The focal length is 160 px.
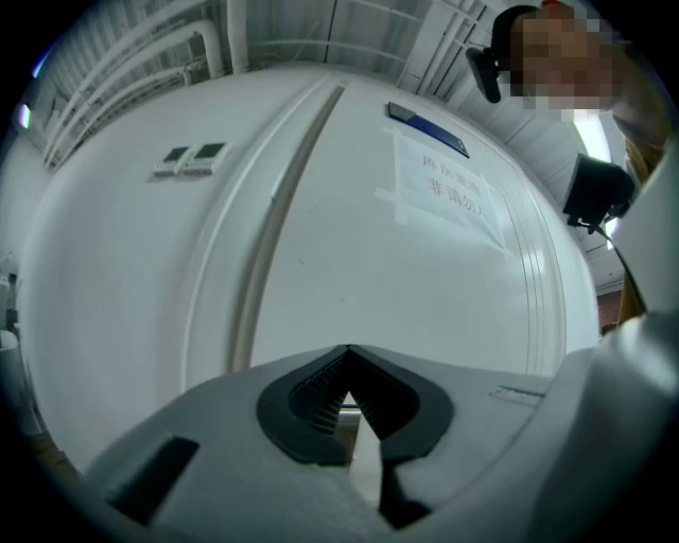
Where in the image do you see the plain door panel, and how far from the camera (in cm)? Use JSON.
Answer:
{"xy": [349, 212], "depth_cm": 21.4}

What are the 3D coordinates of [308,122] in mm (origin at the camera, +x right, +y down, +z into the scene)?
(-71, -312, 262)

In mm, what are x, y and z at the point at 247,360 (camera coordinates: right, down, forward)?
(-105, 100, 150)

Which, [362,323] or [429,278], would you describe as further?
[429,278]

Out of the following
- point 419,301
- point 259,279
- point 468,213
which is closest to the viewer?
point 259,279

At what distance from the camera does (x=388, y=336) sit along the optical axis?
7.17 inches

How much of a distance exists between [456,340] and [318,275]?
22.1 cm

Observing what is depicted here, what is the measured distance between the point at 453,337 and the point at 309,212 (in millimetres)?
272

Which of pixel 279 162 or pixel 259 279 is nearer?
pixel 259 279

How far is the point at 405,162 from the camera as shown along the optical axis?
0.267 m

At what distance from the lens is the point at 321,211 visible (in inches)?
8.17

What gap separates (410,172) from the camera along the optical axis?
0.261 meters

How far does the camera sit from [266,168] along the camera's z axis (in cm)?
21.5

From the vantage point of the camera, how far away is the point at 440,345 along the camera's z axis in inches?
7.51

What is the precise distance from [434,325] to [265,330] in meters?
0.214

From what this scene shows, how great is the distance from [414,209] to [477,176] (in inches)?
13.07

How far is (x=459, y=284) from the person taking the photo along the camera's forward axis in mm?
221

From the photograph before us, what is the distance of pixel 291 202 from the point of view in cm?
20.4
